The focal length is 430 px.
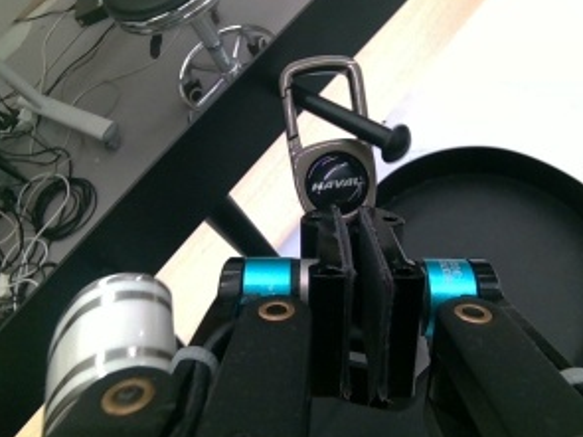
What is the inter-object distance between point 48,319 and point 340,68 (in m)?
0.100

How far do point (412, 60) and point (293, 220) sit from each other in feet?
0.578

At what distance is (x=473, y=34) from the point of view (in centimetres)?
35.9

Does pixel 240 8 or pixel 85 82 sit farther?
pixel 85 82

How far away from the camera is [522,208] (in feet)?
0.871

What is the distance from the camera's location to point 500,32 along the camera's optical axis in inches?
13.78

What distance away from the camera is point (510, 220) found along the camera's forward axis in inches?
10.46

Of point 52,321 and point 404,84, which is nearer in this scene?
point 52,321

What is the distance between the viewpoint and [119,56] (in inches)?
64.77

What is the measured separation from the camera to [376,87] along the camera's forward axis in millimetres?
366

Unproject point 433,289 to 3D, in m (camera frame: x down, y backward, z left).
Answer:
(0.013, -0.080, -0.027)

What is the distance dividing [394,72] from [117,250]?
320 mm

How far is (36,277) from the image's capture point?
4.077 ft

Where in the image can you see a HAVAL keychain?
[333,155]

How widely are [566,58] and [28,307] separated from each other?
14.73 inches

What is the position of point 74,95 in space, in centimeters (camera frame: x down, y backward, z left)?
(-45.8, -161.7, 81.0)

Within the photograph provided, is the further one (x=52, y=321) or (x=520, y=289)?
(x=520, y=289)

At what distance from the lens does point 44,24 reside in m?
1.935
